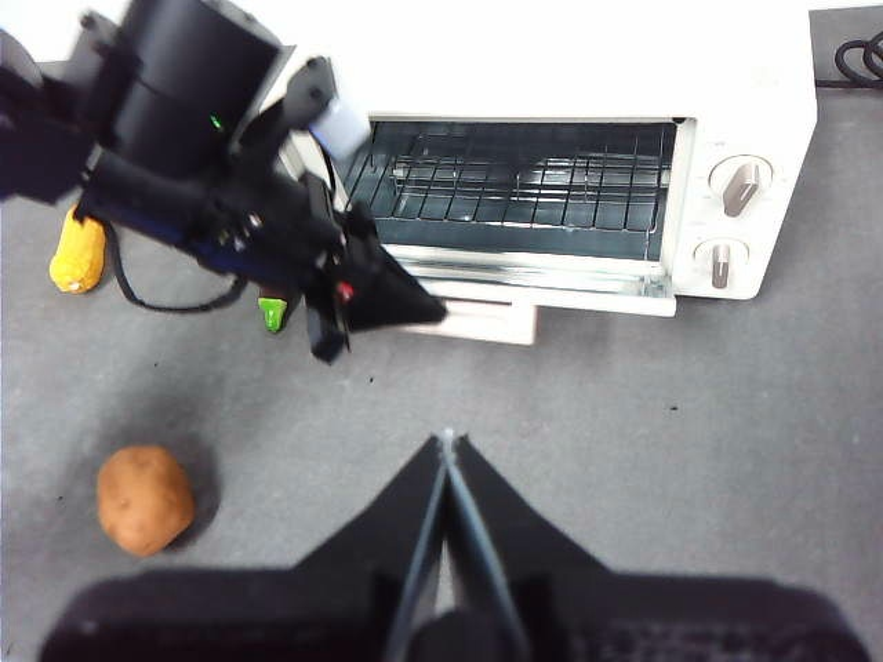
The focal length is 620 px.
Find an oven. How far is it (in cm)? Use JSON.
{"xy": [580, 57], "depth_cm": 41.1}
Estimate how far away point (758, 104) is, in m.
0.355
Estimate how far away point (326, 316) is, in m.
0.375
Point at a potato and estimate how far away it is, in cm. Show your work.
Location: (145, 497)
Endpoints: (109, 456), (176, 540)
Size in pixels = sqrt((176 - 109)^2 + (540 - 456)^2) = 107 px
True size ≈ 8.3 cm
Depth = focal length * true size / size in pixels = 620 * 8.3 / 107 = 48.1 cm
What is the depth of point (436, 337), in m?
0.551
